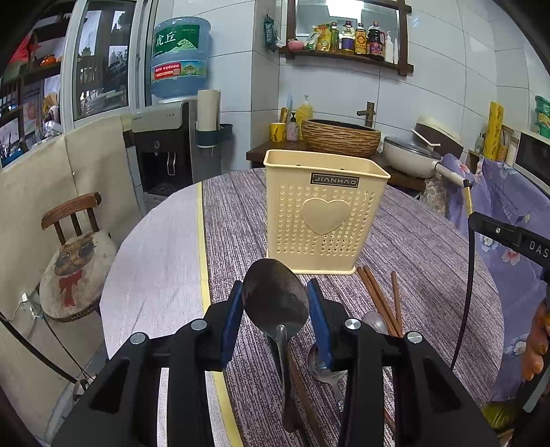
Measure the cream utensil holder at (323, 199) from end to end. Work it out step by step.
True size ≈ 16.4 cm
Edge pixels: (318, 273), (328, 153)
Size in the image = √((328 - 318)² + (273 - 153)²) = 120 px
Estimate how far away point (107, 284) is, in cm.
23.7
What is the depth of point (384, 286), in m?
0.269
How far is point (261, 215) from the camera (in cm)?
41.3
